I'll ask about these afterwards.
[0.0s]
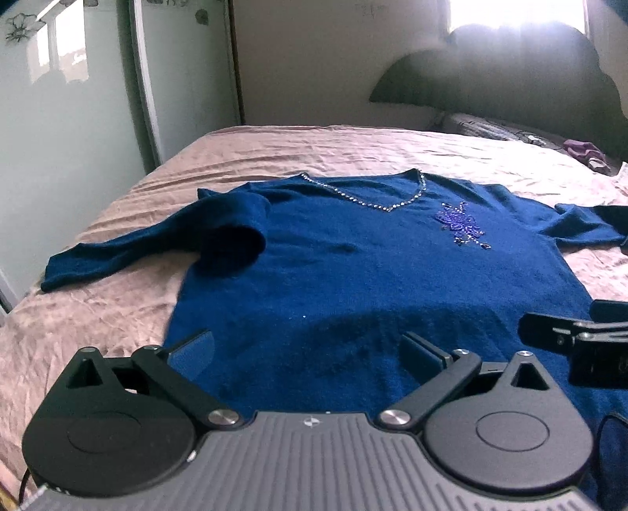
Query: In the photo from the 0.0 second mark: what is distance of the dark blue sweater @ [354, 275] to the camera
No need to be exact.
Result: 27 cm
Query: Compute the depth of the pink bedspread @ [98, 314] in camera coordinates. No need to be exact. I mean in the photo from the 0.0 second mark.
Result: 24 cm
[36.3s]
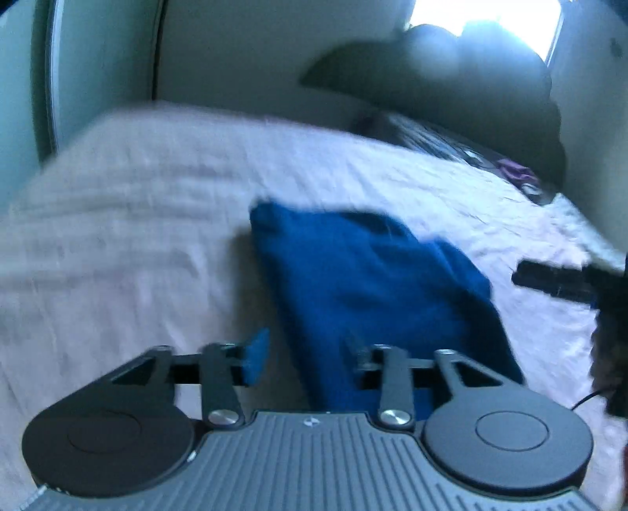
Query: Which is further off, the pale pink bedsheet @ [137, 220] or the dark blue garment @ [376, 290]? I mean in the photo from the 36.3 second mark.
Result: the pale pink bedsheet
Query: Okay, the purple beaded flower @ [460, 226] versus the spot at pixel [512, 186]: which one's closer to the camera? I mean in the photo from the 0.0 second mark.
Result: the purple beaded flower @ [460, 226]
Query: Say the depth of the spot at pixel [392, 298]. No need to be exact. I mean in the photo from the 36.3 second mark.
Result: 24 cm
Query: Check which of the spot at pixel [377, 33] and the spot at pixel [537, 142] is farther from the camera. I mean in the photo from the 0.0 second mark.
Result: the spot at pixel [377, 33]
